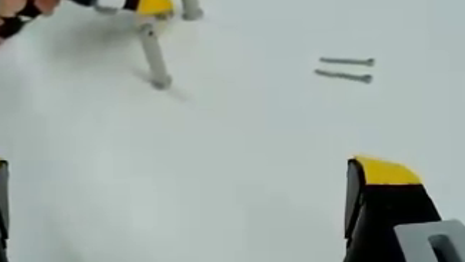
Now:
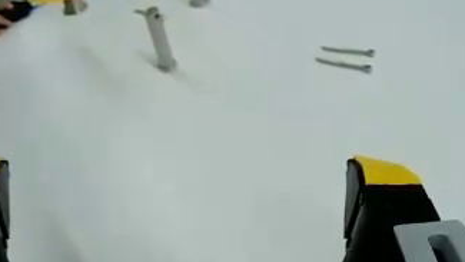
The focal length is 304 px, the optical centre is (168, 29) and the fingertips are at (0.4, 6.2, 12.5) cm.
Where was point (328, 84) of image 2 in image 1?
[327, 95]
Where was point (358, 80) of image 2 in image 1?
[357, 90]
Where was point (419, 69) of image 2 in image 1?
[419, 75]
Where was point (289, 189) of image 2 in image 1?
[290, 202]
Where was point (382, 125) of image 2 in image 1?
[384, 134]
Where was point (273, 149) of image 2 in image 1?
[273, 164]
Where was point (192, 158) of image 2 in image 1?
[191, 176]
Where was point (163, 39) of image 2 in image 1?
[158, 55]
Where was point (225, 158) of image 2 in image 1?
[225, 175]
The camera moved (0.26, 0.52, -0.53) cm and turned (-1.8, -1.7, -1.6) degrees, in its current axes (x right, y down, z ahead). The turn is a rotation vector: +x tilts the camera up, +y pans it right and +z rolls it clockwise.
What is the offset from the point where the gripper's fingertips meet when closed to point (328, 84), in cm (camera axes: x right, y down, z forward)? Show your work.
Same point in image 1: (327, 95)
Lens distortion: too large to triangulate
Depth ≈ 22.1 cm
Right of the camera ≈ 13.1 cm
Down from the camera ≈ 4.5 cm
From the fingertips = (right, down, depth) - fingertips = (13.1, 4.5, 22.1) - (0.4, 6.2, 12.5) = (12.7, -1.7, 9.6) cm
Between the fingers? no
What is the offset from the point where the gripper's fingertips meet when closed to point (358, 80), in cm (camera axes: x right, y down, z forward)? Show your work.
Same point in image 1: (357, 90)
Lens distortion: too large to triangulate
Depth ≈ 21.3 cm
Right of the camera ≈ 15.7 cm
Down from the camera ≈ 4.2 cm
From the fingertips = (right, down, depth) - fingertips = (15.7, 4.2, 21.3) - (0.4, 6.2, 12.5) = (15.3, -2.0, 8.8) cm
Between the fingers? no
